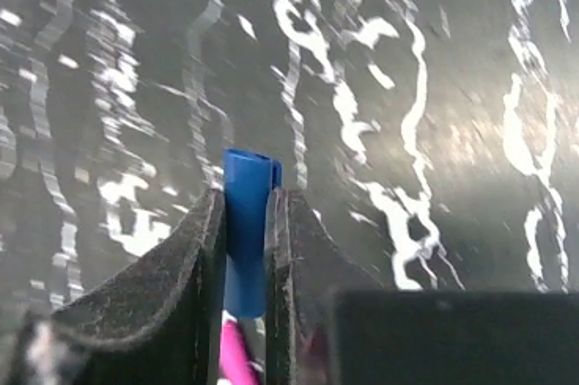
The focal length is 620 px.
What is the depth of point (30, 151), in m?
0.33
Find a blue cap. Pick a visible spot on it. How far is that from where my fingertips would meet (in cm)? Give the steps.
Where the fingertips would meet: pixel (250, 201), depth: about 14.9 cm
Blue cap: pixel (254, 173), depth: about 13.8 cm
Ahead = object depth - fingertip depth = 13.8 - 14.9 = -1.1 cm
Right of the fingertips: about 0.1 cm
Down from the fingertips: about -0.7 cm
Straight-line distance = sqrt(ahead^2 + right^2 + down^2) = sqrt((-1.1)^2 + 0.1^2 + (-0.7)^2) = 1.3 cm
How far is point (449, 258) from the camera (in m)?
0.26
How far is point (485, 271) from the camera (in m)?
0.26
